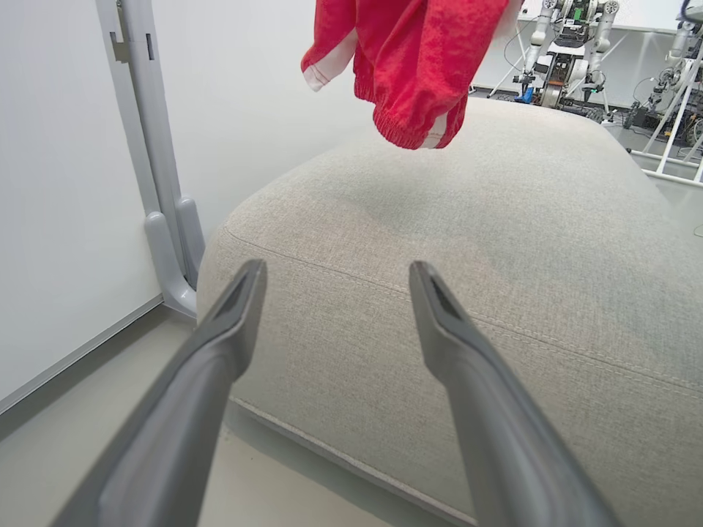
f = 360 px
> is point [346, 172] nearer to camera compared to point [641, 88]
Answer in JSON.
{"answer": true}
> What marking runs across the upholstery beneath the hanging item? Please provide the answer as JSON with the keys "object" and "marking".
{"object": "upholstered seat", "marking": "a stitched seam line"}
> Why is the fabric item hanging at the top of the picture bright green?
The fabric item is not green; it is red with white parts.
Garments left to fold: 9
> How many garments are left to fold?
There are 9 garments left to fold.
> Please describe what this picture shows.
The picture shows two grey gripper fingers in front of a large upholstered seat, with a red and white piece of fabric hanging above it and robotic equipment in the background.
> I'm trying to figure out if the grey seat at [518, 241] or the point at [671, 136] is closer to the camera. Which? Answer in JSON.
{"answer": "grey seat"}
